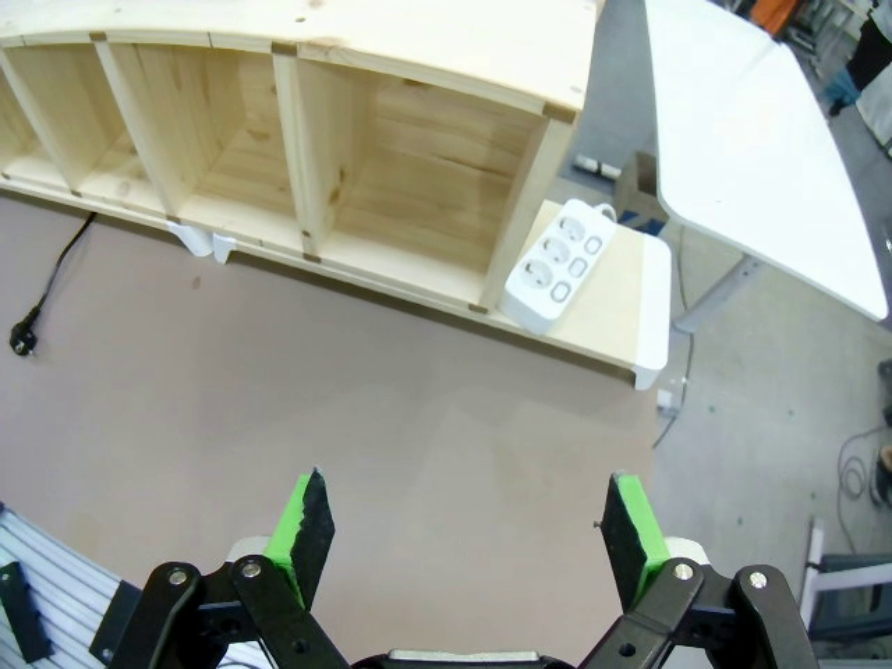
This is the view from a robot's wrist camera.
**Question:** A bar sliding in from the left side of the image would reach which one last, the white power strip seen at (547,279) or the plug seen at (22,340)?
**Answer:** the white power strip

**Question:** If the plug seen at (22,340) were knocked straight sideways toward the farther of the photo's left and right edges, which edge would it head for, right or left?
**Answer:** right

